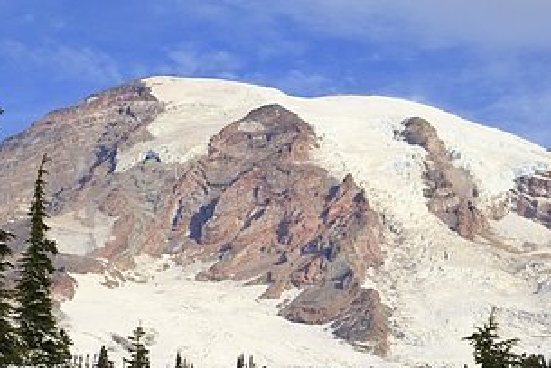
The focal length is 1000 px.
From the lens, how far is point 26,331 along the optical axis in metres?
62.6

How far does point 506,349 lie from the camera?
149ft

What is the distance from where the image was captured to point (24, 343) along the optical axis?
6073cm

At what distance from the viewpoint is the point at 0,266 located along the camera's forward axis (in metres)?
59.1

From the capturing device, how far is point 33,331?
207ft

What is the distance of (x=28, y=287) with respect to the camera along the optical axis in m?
64.8

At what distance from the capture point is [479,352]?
45.5 metres

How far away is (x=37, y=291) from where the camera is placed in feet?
214
